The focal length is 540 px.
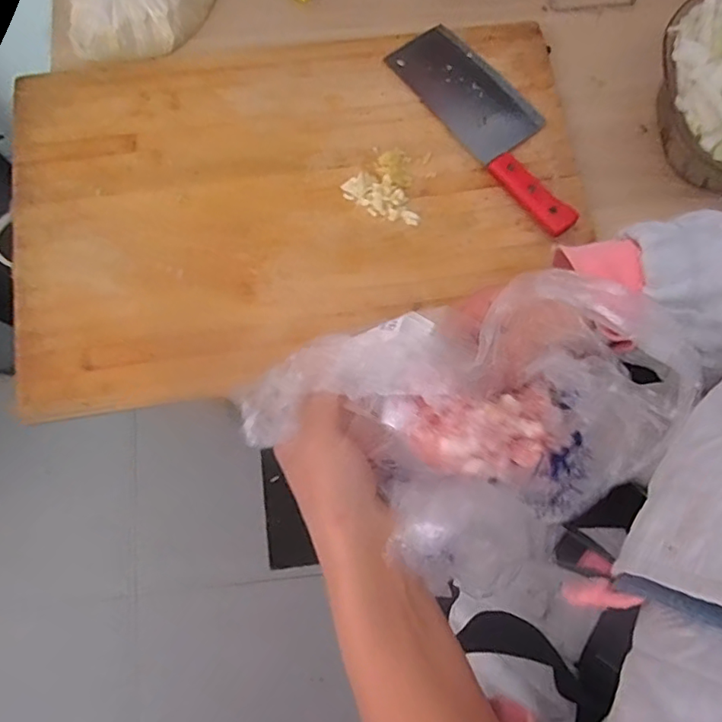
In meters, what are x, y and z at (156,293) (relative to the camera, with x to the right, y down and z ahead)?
(-0.192, -0.064, 0.504)

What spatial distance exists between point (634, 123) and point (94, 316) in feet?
1.921

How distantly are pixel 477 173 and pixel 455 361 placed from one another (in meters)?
0.337

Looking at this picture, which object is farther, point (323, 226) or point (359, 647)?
point (323, 226)

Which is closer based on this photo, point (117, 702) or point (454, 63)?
point (454, 63)

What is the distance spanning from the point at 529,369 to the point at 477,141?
13.14 inches

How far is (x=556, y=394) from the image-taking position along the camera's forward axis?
0.977 ft

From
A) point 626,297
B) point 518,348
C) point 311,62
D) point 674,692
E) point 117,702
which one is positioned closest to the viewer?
point 674,692

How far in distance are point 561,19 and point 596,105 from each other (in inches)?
4.21

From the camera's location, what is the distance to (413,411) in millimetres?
245

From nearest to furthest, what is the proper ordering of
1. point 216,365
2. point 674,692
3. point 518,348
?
point 674,692 < point 518,348 < point 216,365

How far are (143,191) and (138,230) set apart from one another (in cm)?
4.1

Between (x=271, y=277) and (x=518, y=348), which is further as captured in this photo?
(x=271, y=277)

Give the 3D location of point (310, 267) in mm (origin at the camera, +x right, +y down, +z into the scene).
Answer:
(-49, -90, 516)

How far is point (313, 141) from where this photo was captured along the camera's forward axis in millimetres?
540

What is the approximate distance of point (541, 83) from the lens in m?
0.555

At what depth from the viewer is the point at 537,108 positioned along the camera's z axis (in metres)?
0.544

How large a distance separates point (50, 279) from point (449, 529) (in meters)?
0.452

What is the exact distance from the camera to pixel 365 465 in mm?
266

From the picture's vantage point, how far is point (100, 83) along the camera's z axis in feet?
1.806

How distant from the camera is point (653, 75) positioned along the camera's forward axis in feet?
1.880

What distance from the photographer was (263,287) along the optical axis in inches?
20.09

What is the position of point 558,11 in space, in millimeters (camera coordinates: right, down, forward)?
(222, -393, 593)
